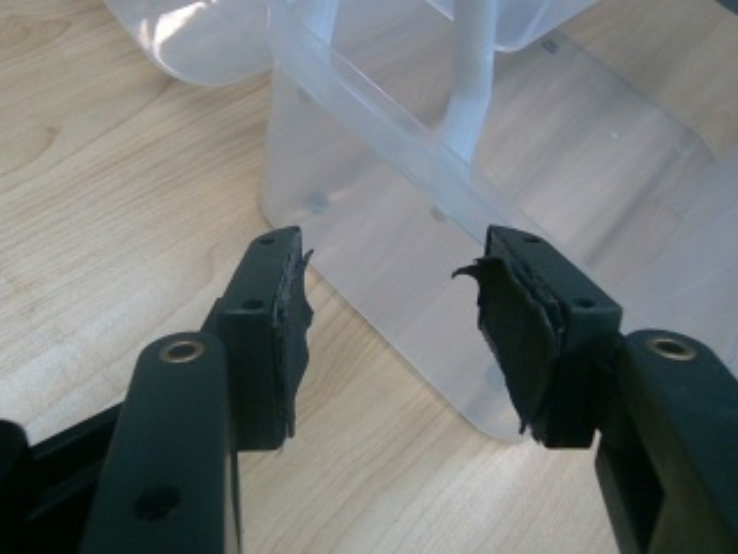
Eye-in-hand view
Which is nearer to the camera, would you say: point column 164, row 513 or point column 430, row 236?
Options: point column 430, row 236 | point column 164, row 513
point column 164, row 513
the camera and point column 462, row 95 less than 18 centimeters apart?
Options: Yes | No
Yes
Let me know whether point column 319, row 458 is farther from the camera than 30 centimeters.
Options: Yes | No
No
What depth would a depth sensor at the camera report for point column 390, row 167?
Options: 16.1 centimeters | 8.1 centimeters
16.1 centimeters
